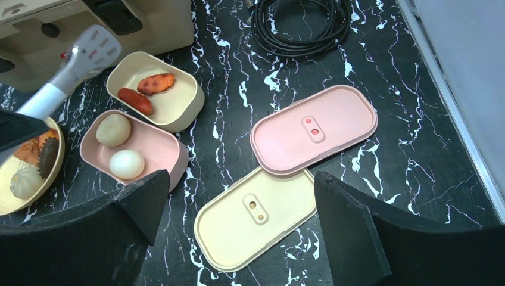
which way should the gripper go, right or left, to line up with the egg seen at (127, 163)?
left
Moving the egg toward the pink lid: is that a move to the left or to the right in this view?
right
